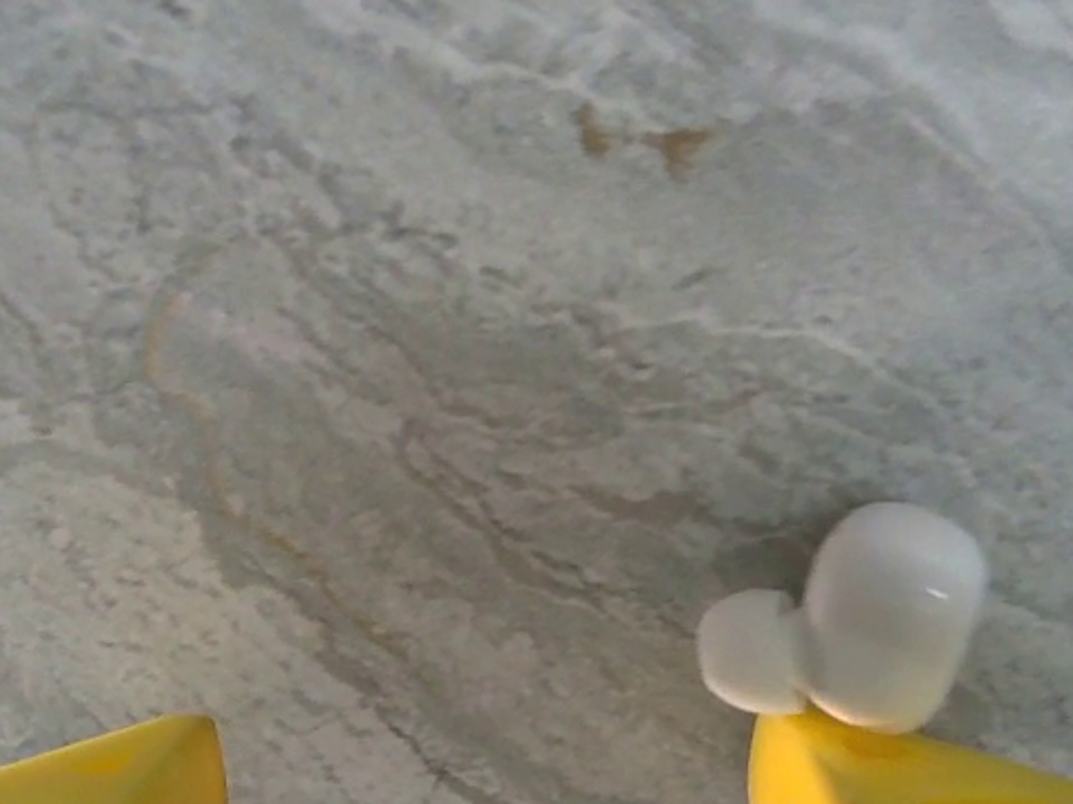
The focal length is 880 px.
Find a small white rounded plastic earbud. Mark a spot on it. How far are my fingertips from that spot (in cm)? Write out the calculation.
Where the fingertips would meet: at (487, 753), depth ≈ 9.3 cm
Small white rounded plastic earbud: at (881, 632), depth ≈ 8.4 cm
Forward = object depth - fingertip depth = 8.4 - 9.3 = -0.9 cm
Right of the fingertips ≈ 3.8 cm
Down from the fingertips ≈ -1.5 cm
Total distance = sqrt(forward^2 + right^2 + down^2) = sqrt((-0.9)^2 + 3.8^2 + (-1.5)^2) = 4.2 cm
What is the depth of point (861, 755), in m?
0.078
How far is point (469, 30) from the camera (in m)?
0.076
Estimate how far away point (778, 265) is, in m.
0.078
